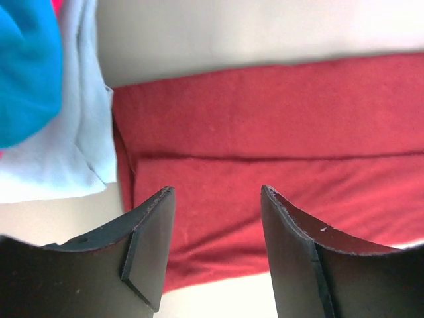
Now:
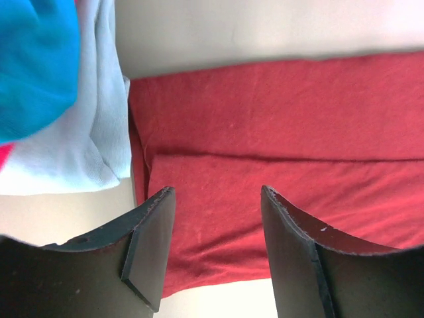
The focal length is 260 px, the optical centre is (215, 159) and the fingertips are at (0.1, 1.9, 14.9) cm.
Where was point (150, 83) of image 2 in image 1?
[132, 91]
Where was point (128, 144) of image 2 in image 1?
[113, 150]
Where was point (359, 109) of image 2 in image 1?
[332, 110]
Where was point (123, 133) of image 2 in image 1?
[107, 139]
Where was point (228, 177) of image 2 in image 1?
[211, 179]
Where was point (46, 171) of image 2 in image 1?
[34, 178]
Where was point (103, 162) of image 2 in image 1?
[88, 168]
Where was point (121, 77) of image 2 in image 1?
[104, 87]
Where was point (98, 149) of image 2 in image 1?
[83, 155]
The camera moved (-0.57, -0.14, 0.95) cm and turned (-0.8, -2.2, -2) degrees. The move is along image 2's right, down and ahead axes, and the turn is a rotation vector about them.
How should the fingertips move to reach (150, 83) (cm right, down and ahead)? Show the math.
Same point in image 1: (132, 91)
Lens distortion: small
Without the rotation = (132, 91) rotated by (0.8, 2.2, 2) degrees = (145, 85)
Disparity in x = 145 − 150 = -5 px, too small to triangulate
Estimated depth ≈ 16.7 cm
Right of the camera = (x − centre x) × depth / focal length = (150 − 215) × 16.7 / 260 = -4.2 cm
Down from the camera = (y − centre y) × depth / focal length = (83 − 159) × 16.7 / 260 = -4.9 cm
Offset = (right, down, depth) − fingertips = (-4.2, -4.9, 16.7) − (0.1, 1.9, 14.9) = (-4.3, -6.8, 1.8) cm
Between the fingers? no
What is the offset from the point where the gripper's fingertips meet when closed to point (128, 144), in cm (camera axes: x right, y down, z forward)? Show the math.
Same point in image 1: (113, 150)
Lens distortion: small
Without the rotation = (113, 150) rotated by (0.8, 2.2, 2) degrees = (125, 143)
Disparity in x = 125 − 128 = -3 px, too small to triangulate
Estimated depth ≈ 15.4 cm
Right of the camera = (x − centre x) × depth / focal length = (128 − 215) × 15.4 / 260 = -5.2 cm
Down from the camera = (y − centre y) × depth / focal length = (144 − 159) × 15.4 / 260 = -0.9 cm
Offset = (right, down, depth) − fingertips = (-5.2, -0.9, 15.4) − (0.1, 1.9, 14.9) = (-5.3, -2.8, 0.5) cm
Between the fingers? no
